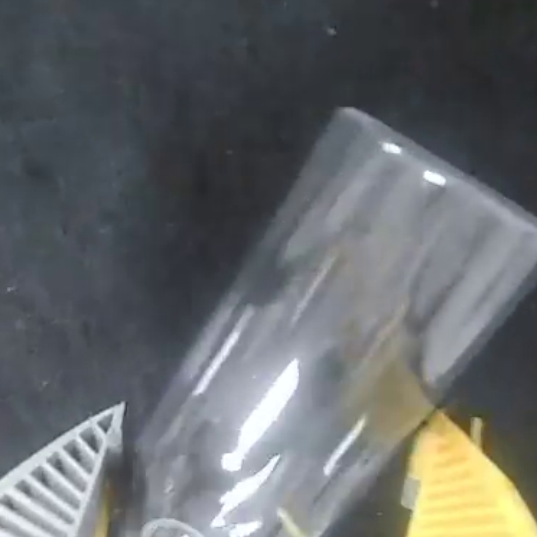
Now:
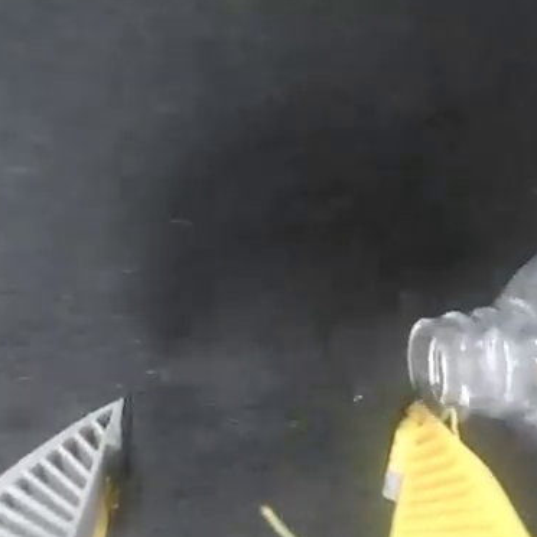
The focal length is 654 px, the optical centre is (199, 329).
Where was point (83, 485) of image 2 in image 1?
on the gripper
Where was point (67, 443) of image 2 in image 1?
on the gripper
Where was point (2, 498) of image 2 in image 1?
on the gripper
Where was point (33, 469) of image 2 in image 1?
on the gripper
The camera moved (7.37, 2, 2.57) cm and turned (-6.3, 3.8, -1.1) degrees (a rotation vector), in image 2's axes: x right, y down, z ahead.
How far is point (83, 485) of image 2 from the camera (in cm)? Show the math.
Match in image 1: it moves with the camera, so can't triangulate
Depth by eye ≈ 10.7 cm
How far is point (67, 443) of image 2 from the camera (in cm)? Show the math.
Match in image 1: it moves with the camera, so can't triangulate
Depth by eye ≈ 11.6 cm
